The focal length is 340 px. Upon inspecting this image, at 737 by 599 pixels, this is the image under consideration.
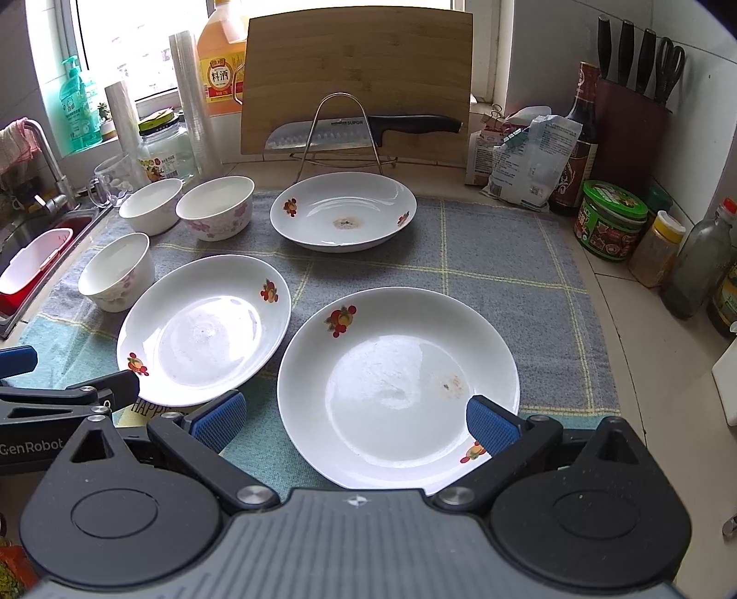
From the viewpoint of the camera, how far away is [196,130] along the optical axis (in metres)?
0.50

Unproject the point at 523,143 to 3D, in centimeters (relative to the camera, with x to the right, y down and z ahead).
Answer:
(23.2, -24.0, 39.7)

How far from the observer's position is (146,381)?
0.853ft

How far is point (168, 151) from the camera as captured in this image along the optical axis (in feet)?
1.62

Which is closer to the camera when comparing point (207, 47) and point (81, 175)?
point (207, 47)

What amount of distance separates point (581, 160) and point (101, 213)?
83.6 cm

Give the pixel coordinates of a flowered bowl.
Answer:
(215, 214)

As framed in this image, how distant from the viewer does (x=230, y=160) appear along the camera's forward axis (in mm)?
602

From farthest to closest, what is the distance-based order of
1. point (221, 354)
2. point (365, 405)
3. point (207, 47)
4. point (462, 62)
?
point (207, 47) → point (462, 62) → point (221, 354) → point (365, 405)

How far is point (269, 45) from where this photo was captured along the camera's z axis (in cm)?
40.1

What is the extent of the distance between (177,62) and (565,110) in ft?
2.10

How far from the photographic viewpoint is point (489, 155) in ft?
1.49

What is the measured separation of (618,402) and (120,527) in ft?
1.14

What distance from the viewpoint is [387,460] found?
0.23m

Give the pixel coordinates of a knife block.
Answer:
(631,134)

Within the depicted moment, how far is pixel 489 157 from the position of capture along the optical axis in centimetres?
45.6

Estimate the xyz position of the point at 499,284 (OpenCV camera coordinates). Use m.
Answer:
(0.153, -0.034, 0.346)

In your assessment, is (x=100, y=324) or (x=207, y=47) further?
(x=207, y=47)

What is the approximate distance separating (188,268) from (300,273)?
0.413ft
